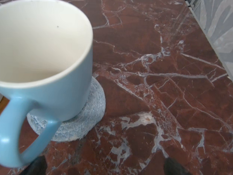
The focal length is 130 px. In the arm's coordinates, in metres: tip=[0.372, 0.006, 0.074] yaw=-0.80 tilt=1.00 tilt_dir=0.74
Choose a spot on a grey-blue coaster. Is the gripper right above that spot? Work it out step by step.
Grey-blue coaster: at (84, 121)
Spot straight below the gripper: (98, 165)
Offset right in the picture ≈ -0.020 m
Offset up in the picture ≈ 0.048 m
Picture right, in the arm's axes = (cos(yaw), sin(yaw)) = (cos(-0.80), sin(-0.80)) = (0.697, -0.717)
Picture up, in the arm's axes = (-sin(yaw), cos(yaw)) = (0.717, 0.697)
Move = offset right × picture right + offset up × picture up = -0.020 × (0.697, -0.717) + 0.048 × (0.717, 0.697) = (0.020, 0.048) m
Target = tip + move = (0.372, 0.006) + (0.020, 0.048) = (0.392, 0.054) m
Length of the move = √(0.020² + 0.048²) = 0.052 m
Lined up (within 0.02 m)? 0.052 ≥ 0.02, so no
